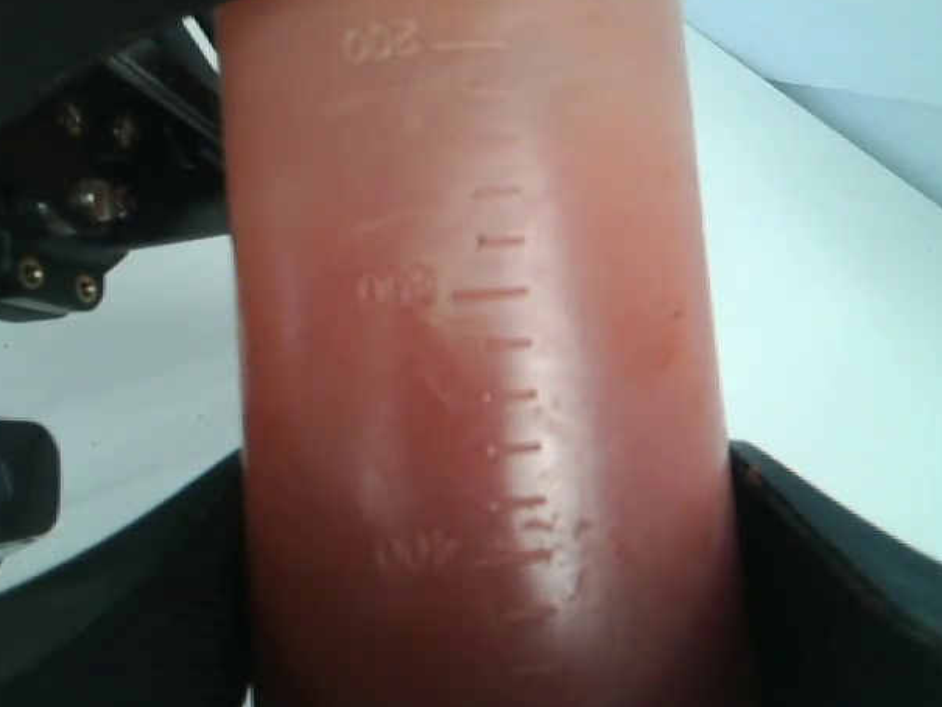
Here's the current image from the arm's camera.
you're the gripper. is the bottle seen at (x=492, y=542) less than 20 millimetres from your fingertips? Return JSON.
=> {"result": false}
